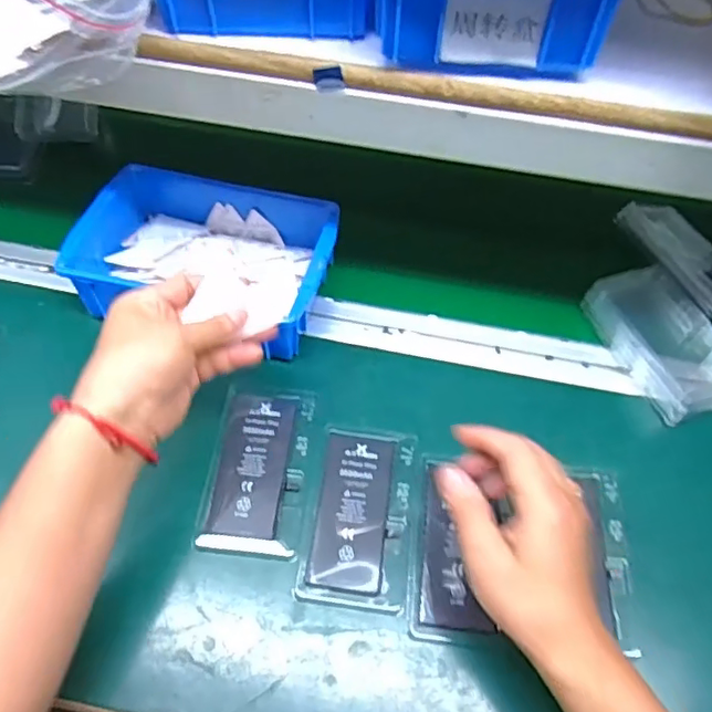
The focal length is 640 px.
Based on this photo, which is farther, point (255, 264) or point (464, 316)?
point (464, 316)

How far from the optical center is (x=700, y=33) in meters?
0.41

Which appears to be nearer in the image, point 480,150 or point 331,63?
point 331,63

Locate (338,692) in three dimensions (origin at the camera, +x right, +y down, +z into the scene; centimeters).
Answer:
(-1.1, 21.4, 40.4)

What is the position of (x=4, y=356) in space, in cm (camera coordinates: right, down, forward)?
(-28.4, 0.0, 51.9)

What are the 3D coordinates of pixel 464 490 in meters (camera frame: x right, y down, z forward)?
(0.063, 0.078, 0.369)

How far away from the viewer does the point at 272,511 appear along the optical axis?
1.504 feet

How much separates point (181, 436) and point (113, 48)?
0.27 m

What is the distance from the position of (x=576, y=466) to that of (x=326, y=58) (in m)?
0.34

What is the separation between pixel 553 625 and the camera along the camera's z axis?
0.33m

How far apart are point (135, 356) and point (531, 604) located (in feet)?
0.84

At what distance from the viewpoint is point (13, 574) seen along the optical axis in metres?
0.34

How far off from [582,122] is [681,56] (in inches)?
4.47

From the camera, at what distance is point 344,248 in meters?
0.85

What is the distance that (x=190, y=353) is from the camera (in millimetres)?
390

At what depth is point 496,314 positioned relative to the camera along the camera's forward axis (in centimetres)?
59.6

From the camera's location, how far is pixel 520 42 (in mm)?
344

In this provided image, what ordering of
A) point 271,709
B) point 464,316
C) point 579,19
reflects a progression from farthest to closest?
1. point 464,316
2. point 271,709
3. point 579,19

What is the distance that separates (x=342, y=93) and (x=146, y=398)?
21.7 cm

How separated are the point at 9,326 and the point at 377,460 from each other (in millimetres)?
327

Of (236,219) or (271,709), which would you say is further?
(236,219)

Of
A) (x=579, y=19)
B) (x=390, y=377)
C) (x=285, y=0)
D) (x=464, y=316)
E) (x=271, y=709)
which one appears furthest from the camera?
(x=464, y=316)

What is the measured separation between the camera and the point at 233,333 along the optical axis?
0.41 m
